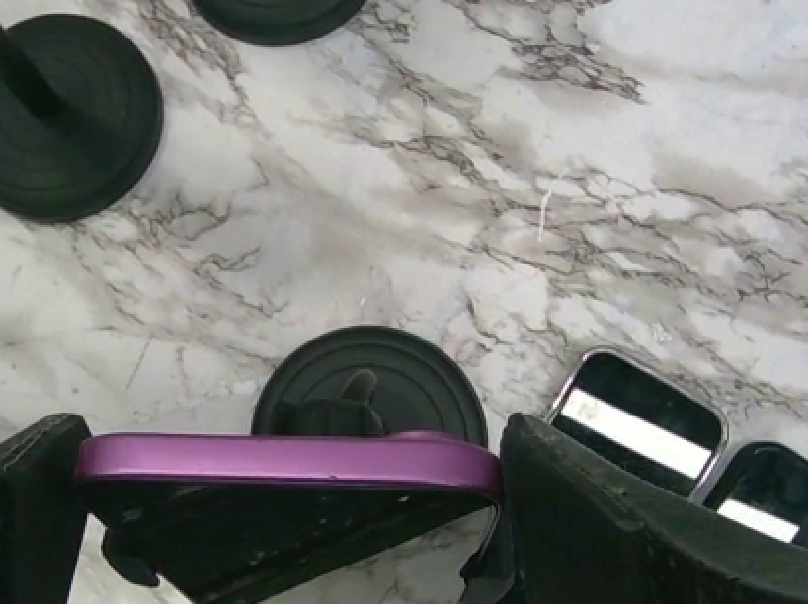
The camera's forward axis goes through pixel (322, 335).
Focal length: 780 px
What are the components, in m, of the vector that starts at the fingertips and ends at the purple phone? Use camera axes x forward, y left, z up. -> (-0.019, 0.000, -0.014)
